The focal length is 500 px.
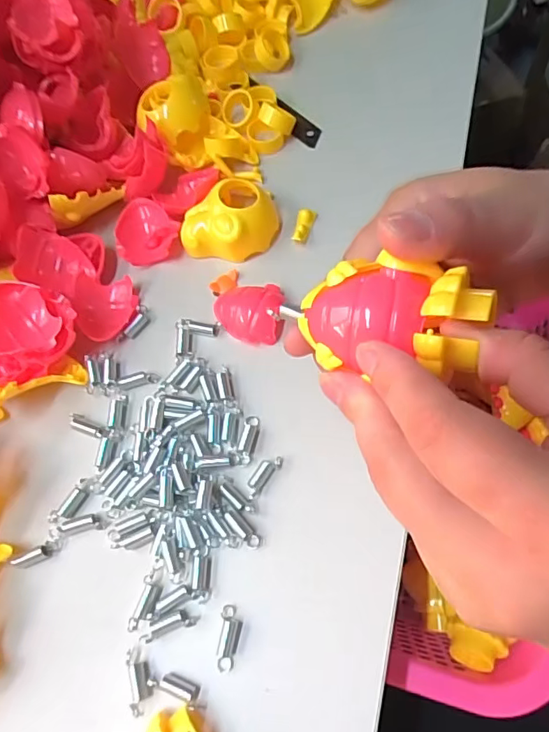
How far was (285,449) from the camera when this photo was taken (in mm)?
265

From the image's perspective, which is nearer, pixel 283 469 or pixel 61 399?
pixel 283 469

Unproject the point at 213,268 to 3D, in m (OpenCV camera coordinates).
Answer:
(-0.039, -0.062, 0.331)

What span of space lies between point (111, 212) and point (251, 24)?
0.20 m

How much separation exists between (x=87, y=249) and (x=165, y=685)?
253mm

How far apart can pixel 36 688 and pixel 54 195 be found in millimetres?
267

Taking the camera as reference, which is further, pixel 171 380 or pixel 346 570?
pixel 171 380

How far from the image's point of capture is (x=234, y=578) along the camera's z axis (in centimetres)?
23.8

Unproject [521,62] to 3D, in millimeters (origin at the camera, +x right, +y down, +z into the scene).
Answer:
(678, -822, 1404)

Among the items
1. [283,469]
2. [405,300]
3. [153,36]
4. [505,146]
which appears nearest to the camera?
[405,300]

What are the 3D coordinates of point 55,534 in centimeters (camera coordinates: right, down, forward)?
(-11.2, 8.7, 25.2)

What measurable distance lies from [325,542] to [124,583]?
0.10 m

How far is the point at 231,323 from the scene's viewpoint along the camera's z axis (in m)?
0.31

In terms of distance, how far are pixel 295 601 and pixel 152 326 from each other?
0.18 metres

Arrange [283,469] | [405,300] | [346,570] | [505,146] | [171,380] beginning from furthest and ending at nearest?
[505,146], [171,380], [283,469], [346,570], [405,300]

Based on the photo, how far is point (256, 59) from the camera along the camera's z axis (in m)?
0.40

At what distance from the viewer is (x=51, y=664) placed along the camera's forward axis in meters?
0.23

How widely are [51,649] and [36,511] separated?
69mm

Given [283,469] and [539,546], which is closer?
[539,546]

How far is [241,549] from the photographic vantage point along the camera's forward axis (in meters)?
0.24

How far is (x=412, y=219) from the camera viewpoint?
17.0cm

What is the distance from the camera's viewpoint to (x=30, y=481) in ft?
0.90

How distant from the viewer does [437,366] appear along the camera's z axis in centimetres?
16.2
